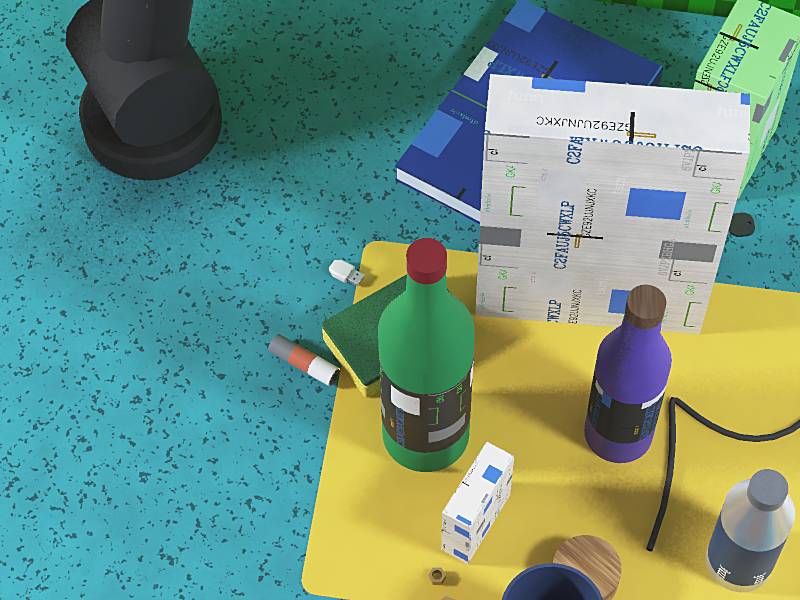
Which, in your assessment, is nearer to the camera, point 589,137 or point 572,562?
point 589,137

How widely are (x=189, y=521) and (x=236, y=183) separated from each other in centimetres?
34.3

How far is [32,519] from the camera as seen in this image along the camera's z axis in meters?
1.58

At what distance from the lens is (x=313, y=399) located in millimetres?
1638

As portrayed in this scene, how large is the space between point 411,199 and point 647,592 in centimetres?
43.5

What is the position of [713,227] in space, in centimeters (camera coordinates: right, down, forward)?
(25.4, -5.9, 150.8)

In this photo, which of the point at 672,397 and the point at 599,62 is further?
the point at 599,62

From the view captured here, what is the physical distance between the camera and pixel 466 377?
58.42 inches

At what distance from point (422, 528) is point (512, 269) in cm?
23.4

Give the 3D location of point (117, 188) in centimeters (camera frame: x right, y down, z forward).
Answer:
(-26.6, -10.5, 174.9)

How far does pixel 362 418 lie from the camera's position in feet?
5.34

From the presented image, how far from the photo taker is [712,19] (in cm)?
184.0

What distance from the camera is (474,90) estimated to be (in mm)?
1772

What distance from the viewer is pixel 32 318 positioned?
5.516ft

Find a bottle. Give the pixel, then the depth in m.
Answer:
(629, 380), 1.477 m

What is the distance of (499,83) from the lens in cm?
144.6

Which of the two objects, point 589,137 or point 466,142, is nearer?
point 589,137

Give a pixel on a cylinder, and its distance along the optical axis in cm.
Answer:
(592,562), 153.2 cm

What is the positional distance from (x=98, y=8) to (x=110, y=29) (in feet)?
0.18
